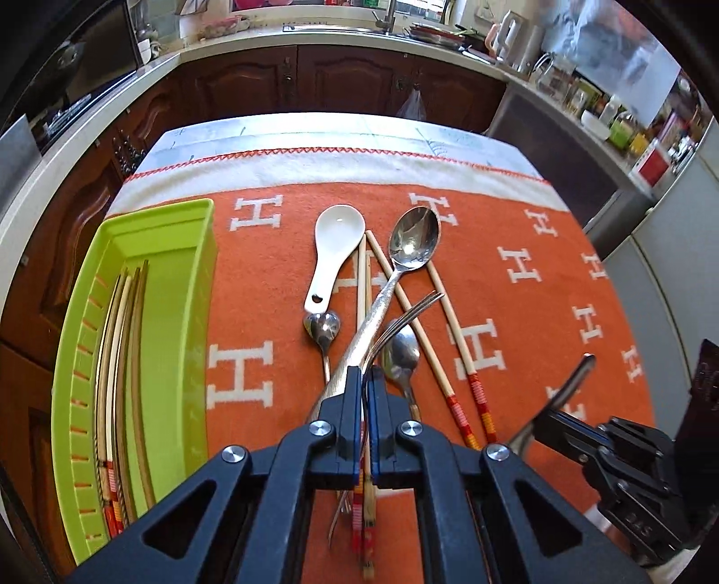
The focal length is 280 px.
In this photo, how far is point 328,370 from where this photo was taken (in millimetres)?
172

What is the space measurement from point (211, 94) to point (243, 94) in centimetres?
10.1

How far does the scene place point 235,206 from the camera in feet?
0.756

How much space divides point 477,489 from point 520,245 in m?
0.278

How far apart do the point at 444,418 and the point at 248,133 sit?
15.88 inches

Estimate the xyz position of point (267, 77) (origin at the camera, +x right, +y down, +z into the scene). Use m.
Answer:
(-0.264, -0.659, 0.566)

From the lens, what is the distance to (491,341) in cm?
20.2

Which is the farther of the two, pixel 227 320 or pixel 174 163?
pixel 174 163

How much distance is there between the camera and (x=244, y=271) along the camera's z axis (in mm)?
201

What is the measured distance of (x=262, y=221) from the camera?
0.741 feet

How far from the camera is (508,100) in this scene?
26.41 inches

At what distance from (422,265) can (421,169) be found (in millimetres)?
157

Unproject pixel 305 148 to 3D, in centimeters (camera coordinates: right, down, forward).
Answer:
(-6.3, -18.6, 28.8)

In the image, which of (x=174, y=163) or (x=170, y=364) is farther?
(x=174, y=163)

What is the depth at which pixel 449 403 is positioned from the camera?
0.173m

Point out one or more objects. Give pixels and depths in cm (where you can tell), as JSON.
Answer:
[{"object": "lime green tray", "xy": [180, 288], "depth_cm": 18.4}, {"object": "white ceramic spoon", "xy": [335, 252], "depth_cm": 20.8}, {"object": "large metal spoon", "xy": [411, 245], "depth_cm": 21.9}, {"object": "metal fork", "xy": [407, 315]}, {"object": "orange H-patterned cloth", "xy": [530, 315], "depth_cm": 22.2}]

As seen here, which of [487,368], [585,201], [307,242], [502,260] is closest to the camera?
[487,368]

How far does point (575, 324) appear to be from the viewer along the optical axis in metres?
0.228
